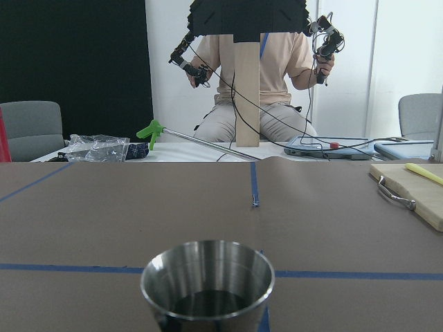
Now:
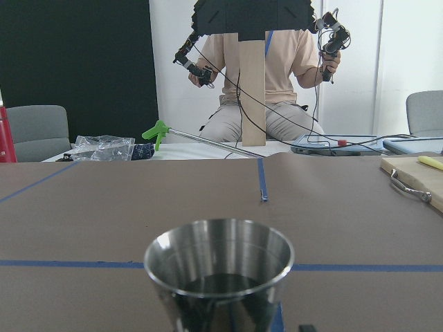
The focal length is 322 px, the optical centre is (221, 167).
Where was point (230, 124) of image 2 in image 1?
[224, 124]
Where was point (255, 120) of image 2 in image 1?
[249, 120]
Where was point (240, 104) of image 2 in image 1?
[234, 104]
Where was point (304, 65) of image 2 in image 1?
[299, 67]
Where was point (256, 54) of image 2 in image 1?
[251, 55]
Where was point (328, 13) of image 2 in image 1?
[322, 16]
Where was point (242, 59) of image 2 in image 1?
[237, 61]
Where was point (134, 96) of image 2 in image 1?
[129, 93]
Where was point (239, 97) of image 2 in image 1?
[233, 97]
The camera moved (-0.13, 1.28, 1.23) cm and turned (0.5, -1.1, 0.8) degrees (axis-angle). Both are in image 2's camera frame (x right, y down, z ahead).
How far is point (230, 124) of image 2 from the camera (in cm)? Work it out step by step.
Same point in image 1: (224, 124)
Lens distortion: small
With the camera's turn undone = (224, 124) rotated by (-0.5, 1.1, -0.8) degrees = (230, 127)
Disparity in y = 127 − 124 = 3 px, too small to triangulate
Depth by eye ≈ 148.8 cm
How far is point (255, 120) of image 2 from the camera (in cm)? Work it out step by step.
Same point in image 1: (249, 120)
Lens distortion: small
With the camera's turn undone = (249, 120) rotated by (-0.5, 1.1, -0.8) degrees = (255, 122)
Disparity in y = 122 − 120 = 2 px, too small to triangulate
Depth by eye ≈ 125.3 cm
